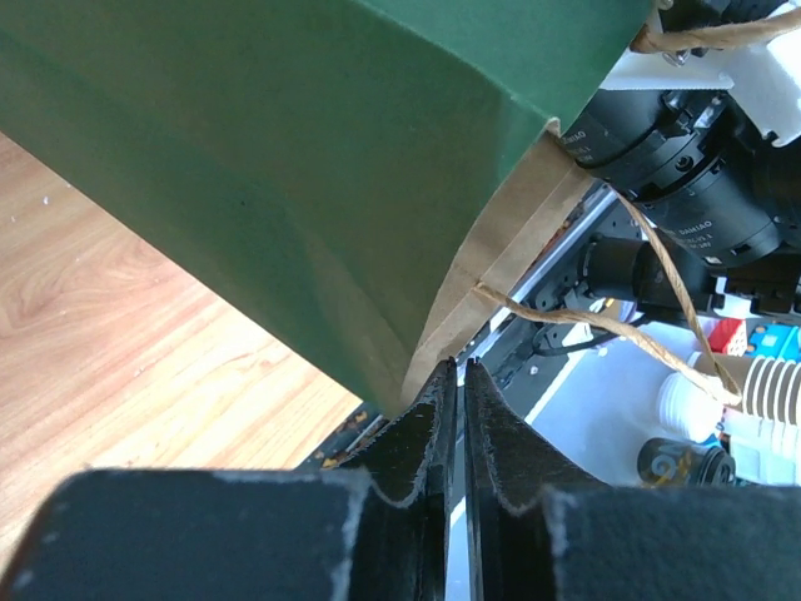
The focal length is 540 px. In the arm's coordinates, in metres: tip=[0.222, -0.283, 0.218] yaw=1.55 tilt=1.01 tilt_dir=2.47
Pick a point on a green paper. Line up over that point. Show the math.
Green paper: pixel (294, 134)
Spot straight below the gripper: (196, 292)
Offset right in the image ≈ -0.047 m, ignoring height (the point only appears right of the landing spot because of the viewpoint)
Offset up in the image ≈ 0.057 m
Image right, in the arm's axes = (cos(yaw), sin(yaw)) = (cos(1.55), sin(1.55)) = (0.021, 1.000)
Image up, in the arm's axes = (-sin(yaw), cos(yaw)) = (-1.000, 0.021)
Move = offset right * image right + offset up * image up = -0.047 * (0.021, 1.000) + 0.057 * (-1.000, 0.021) = (-0.058, -0.046) m
Target = tip + move = (0.222, -0.283) + (-0.058, -0.046) = (0.164, -0.329) m
Distance to move = sqrt((-0.058)^2 + (-0.046)^2) = 0.074 m
Lined up before moving (within 0.02 m)? 0.074 >= 0.02, so no
